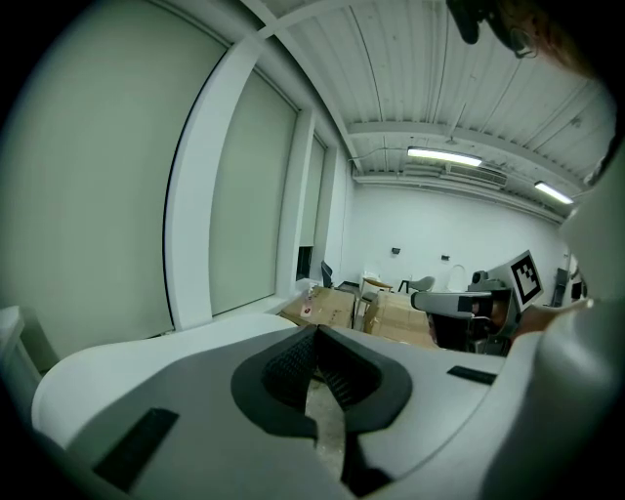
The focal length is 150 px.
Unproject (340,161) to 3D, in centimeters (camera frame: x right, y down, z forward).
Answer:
(46.0, -160.8, 235.3)

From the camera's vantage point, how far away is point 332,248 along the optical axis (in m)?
2.625

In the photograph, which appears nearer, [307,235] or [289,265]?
[289,265]

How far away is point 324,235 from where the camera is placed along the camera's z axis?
234.6 centimetres

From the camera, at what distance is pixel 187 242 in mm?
634

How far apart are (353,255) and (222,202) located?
3213mm

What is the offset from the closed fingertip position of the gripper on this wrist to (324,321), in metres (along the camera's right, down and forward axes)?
(0.067, 0.457, 0.906)

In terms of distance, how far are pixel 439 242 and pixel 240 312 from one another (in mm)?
3912

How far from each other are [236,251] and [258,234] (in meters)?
0.269

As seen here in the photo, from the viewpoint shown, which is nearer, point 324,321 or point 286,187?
point 324,321

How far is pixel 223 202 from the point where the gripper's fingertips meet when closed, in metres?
1.152

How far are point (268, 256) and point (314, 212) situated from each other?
3.803 feet

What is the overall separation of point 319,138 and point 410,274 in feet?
11.008

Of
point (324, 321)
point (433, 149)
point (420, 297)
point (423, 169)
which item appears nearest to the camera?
point (420, 297)

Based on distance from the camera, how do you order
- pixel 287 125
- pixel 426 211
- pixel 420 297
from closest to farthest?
pixel 420 297 < pixel 287 125 < pixel 426 211

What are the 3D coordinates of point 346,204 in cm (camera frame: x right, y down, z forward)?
(67.2, -100.7, 299.4)

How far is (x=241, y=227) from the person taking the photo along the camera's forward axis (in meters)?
1.137

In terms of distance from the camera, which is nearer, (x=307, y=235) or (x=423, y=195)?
(x=307, y=235)

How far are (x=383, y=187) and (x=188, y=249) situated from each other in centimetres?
386.8

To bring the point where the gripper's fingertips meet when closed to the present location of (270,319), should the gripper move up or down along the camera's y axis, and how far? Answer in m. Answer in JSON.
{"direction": "down", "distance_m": 0.445}

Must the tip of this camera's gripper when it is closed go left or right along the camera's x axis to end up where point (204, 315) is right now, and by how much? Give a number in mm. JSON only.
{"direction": "left", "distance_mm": 694}

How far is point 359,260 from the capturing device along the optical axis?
3.590 m

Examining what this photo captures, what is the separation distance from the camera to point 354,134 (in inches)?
74.05

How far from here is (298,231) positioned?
156.0cm

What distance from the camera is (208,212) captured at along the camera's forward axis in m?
0.721

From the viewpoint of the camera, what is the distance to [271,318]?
3.344ft

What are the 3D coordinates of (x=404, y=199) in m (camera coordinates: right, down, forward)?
(2.145, -1.247, 3.074)
